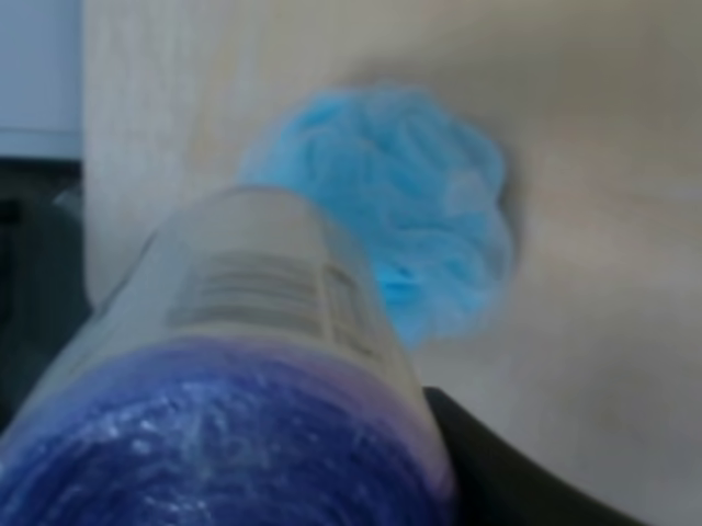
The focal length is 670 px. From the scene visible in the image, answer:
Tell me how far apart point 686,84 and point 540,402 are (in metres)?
0.12

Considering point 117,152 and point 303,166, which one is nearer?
point 303,166

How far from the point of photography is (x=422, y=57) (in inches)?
10.56

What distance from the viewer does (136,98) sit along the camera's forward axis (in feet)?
1.24

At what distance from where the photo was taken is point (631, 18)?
0.657 feet

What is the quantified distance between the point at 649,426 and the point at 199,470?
176 millimetres

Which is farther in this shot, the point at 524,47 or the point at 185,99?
the point at 185,99

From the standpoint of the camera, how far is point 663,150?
19.8 cm

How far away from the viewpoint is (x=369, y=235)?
22.0 cm

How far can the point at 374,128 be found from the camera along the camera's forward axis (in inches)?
8.92

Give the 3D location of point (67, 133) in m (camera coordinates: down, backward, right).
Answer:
(-0.090, -0.423, -0.181)

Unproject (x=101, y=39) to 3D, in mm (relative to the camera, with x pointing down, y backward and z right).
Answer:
(-133, -381, -144)

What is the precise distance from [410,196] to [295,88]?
0.421 ft

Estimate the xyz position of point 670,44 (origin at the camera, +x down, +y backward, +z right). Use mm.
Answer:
(-66, -192, 88)

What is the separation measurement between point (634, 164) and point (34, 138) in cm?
35.8

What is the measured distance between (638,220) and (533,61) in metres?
0.07

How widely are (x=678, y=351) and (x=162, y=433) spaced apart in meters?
0.17

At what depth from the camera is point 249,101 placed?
339 mm

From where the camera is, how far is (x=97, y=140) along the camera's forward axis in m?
0.40

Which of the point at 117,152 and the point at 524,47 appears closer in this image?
the point at 524,47

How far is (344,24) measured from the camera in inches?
11.73
